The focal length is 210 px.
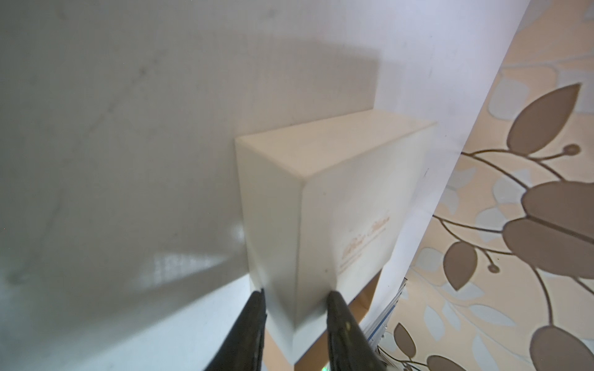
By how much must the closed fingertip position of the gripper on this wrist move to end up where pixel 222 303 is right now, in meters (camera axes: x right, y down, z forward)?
(-0.035, 0.002, 0.003)

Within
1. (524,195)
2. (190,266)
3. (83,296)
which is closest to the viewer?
(83,296)

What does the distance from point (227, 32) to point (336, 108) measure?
0.06 metres

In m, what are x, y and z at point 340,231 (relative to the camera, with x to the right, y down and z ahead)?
(0.016, 0.016, 0.077)

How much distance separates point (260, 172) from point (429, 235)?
555 millimetres

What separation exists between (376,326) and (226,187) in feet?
1.78

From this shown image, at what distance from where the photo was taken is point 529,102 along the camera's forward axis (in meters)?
0.35

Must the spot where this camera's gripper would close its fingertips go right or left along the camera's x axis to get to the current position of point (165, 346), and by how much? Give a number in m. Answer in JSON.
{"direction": "left", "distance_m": 0.054}

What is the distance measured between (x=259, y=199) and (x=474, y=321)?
2.055ft

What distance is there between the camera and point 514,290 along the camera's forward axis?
0.40 metres

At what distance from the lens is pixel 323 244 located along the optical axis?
7.1 cm

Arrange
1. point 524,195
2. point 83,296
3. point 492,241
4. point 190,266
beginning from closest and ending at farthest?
point 83,296 < point 190,266 < point 524,195 < point 492,241

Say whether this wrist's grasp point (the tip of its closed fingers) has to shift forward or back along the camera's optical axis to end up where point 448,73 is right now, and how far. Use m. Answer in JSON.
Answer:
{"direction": "forward", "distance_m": 0.085}

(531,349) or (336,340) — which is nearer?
(336,340)

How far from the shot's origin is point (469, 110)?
294 mm

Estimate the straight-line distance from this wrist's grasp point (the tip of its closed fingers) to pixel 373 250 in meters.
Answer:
0.05

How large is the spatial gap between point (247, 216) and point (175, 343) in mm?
61

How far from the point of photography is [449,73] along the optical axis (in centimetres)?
18.2

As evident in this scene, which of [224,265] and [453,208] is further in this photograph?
[453,208]

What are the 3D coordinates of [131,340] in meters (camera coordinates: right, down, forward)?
(-0.058, 0.052, 0.073)

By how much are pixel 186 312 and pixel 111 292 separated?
0.101ft

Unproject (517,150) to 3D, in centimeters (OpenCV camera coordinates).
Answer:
(39.4, -5.6, 36.9)

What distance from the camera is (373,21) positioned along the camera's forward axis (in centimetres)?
9.1

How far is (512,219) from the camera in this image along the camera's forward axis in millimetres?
387

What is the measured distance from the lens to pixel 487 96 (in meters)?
0.38

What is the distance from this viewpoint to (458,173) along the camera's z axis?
436 mm

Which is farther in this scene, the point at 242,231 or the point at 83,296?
the point at 242,231
